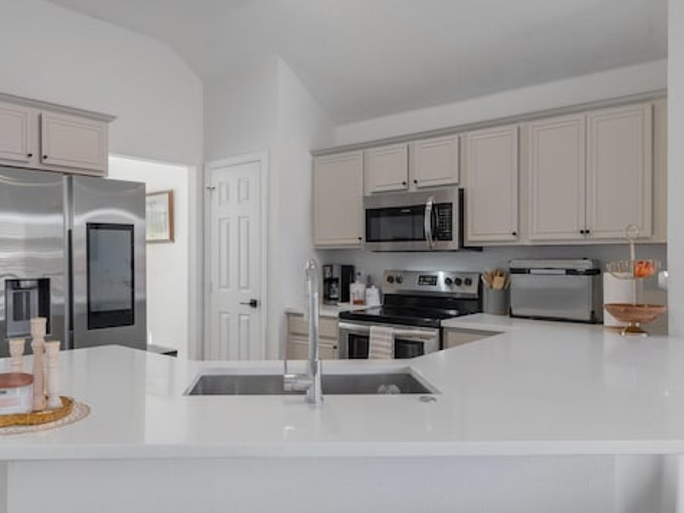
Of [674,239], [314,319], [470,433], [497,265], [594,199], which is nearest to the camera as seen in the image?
[470,433]

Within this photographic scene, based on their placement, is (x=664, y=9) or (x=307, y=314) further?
(x=664, y=9)

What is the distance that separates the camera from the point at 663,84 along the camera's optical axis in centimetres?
363

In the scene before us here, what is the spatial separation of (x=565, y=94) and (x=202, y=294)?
3.21 meters

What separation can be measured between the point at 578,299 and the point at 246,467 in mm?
2850

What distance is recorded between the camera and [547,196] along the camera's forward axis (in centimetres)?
371

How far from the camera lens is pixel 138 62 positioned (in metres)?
4.46

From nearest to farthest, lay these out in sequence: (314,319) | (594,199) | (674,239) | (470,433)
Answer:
(470,433) < (314,319) < (674,239) < (594,199)

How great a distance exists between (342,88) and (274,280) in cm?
164

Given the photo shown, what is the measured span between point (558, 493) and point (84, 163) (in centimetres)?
335

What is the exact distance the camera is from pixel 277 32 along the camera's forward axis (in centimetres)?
429

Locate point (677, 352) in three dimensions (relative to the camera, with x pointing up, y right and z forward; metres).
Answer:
(-0.38, 1.32, 2.35)

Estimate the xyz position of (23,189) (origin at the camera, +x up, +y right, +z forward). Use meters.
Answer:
(0.37, -1.75, 3.01)

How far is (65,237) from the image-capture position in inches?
126

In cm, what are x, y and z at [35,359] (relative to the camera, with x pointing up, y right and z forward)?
(-24, -71, 126)

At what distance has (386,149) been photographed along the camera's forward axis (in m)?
4.44

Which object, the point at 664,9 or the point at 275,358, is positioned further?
the point at 275,358

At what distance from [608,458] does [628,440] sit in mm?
278

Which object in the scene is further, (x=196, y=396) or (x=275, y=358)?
(x=275, y=358)

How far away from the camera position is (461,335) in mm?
3661

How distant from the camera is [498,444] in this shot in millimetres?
1159

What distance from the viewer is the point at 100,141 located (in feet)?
12.2

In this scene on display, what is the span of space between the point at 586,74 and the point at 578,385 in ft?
9.33
